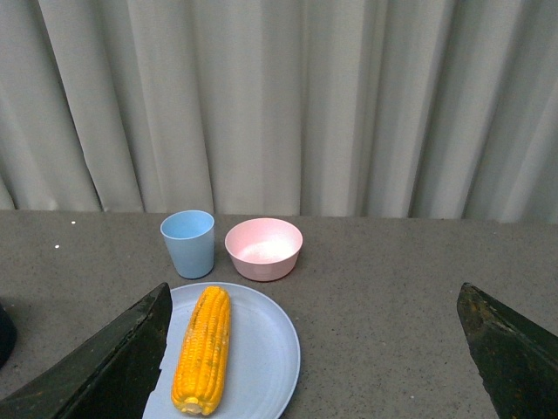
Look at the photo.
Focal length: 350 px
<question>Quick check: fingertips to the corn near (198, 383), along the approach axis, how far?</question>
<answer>12.4 centimeters</answer>
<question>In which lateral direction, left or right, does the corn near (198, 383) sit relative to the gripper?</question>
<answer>Left</answer>
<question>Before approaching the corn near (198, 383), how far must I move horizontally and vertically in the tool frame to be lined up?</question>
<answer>8.4 centimeters to the left / 23.0 centimeters down</answer>
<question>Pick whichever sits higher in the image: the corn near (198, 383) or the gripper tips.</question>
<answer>The gripper tips</answer>
